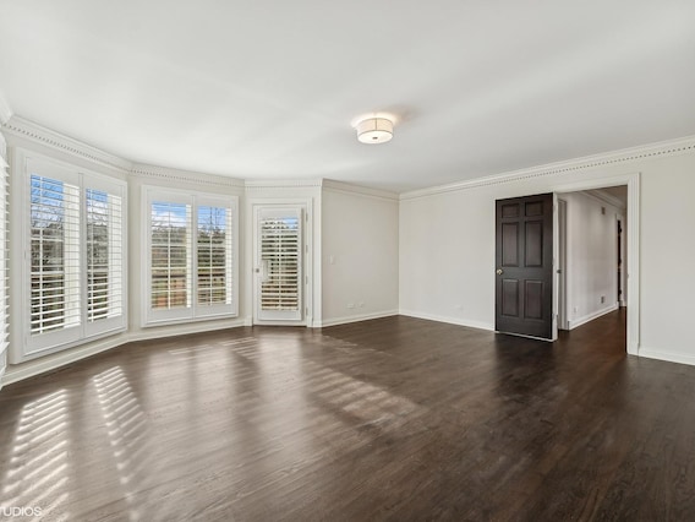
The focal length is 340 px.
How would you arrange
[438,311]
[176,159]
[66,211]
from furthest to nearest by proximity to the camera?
[438,311]
[176,159]
[66,211]

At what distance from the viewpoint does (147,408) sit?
269 centimetres

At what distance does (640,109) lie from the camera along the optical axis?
3.16 metres

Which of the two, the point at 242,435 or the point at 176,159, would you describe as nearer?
the point at 242,435

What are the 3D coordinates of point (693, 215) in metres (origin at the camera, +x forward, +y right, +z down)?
(3.98, 3.84, -0.51)

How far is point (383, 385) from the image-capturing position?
3270mm

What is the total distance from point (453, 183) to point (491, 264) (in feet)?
5.06

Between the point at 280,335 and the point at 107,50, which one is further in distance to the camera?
the point at 280,335

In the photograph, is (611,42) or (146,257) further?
(146,257)

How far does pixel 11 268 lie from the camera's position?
124 inches

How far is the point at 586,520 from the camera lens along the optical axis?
1.66m

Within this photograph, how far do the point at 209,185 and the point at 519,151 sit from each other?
4.47 meters

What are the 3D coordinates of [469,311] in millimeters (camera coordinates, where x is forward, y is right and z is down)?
(6047, 2104, 886)

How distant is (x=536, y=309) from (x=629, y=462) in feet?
10.6

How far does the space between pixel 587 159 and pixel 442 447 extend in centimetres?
435

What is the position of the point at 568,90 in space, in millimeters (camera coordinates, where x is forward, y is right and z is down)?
(2761, 1725, -1339)

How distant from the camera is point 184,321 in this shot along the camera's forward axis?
16.8ft

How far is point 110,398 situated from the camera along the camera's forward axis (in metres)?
2.84

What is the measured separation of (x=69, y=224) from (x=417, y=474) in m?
4.26

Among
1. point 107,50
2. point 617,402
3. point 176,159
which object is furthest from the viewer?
point 176,159

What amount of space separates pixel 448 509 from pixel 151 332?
4.63 m

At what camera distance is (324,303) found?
5.98 metres

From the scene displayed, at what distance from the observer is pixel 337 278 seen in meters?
6.13
